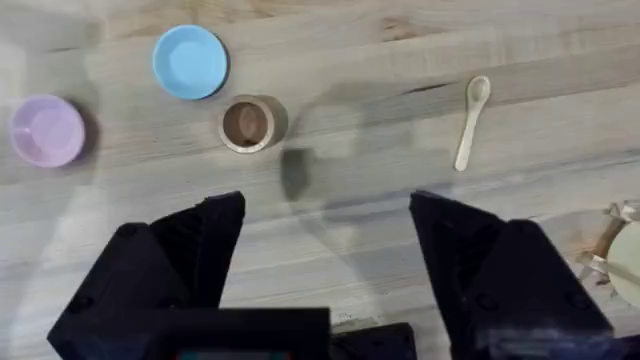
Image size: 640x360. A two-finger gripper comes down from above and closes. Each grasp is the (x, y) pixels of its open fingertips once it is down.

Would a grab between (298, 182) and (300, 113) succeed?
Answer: No

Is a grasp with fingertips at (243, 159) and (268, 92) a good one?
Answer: Yes

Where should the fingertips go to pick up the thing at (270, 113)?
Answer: [[250, 161], [258, 88]]

